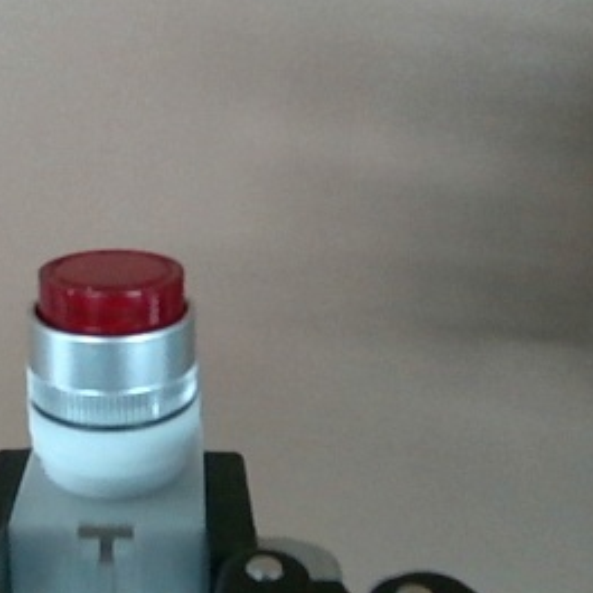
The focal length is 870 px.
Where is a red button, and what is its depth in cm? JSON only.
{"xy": [97, 294], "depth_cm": 13.0}
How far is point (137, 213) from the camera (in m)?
0.358
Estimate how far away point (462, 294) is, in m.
0.370
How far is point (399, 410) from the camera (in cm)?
38.4
